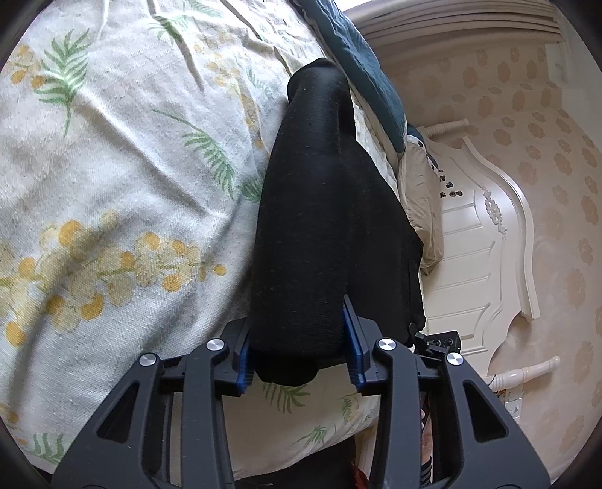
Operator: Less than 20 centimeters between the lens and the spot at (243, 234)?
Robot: Yes
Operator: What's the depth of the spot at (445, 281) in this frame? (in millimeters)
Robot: Approx. 851 millimeters
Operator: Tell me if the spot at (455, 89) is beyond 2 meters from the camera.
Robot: No
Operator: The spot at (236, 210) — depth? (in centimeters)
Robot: Approx. 11.8 centimeters
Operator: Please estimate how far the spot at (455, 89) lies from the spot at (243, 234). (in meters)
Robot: Approx. 1.809 meters
